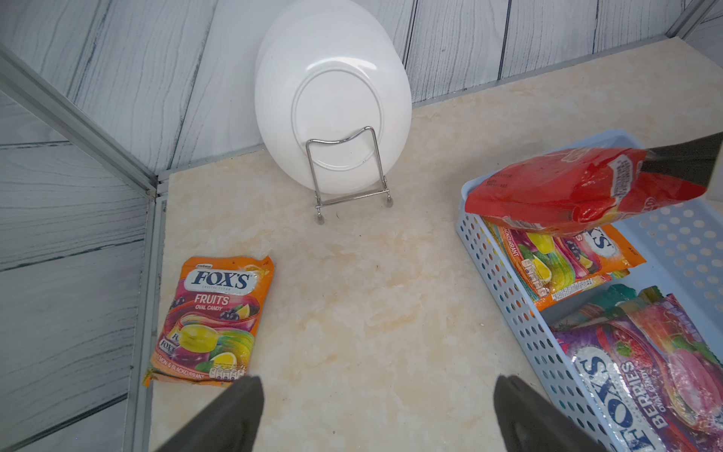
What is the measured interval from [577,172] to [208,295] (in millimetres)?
418

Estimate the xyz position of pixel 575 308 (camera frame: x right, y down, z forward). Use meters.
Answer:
(0.261, 0.082, 0.322)

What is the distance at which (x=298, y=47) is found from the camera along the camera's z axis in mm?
270

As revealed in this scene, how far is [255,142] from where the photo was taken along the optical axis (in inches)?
18.93

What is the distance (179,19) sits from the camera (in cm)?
32.9

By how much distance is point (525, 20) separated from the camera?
1.467ft

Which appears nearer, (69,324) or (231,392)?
(231,392)

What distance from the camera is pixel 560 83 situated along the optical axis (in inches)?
19.84

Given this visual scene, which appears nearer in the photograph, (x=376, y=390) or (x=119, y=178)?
(x=376, y=390)

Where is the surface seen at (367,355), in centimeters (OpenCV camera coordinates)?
(-0.4, 13.6, 31.8)

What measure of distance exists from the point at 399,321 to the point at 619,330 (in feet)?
0.755

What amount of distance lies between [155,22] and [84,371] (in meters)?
0.419

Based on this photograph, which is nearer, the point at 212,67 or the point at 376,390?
the point at 376,390

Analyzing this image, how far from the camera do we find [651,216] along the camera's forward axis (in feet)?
1.110

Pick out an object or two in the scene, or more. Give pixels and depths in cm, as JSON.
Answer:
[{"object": "white plates", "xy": [333, 98], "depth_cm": 29.3}]

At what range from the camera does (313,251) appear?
1.245 ft

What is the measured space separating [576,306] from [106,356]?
621mm

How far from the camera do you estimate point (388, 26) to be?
38.6 cm
